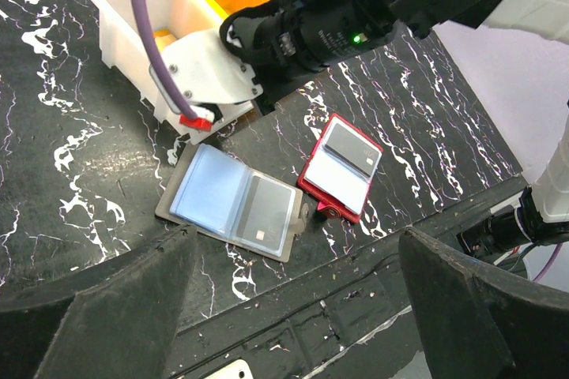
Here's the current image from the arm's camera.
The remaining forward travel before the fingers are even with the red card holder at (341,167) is 26.7 cm.
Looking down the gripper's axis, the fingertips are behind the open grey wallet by 16.1 cm.
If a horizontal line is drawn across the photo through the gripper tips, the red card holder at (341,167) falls above it.
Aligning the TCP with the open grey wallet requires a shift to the left.
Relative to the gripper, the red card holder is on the right.
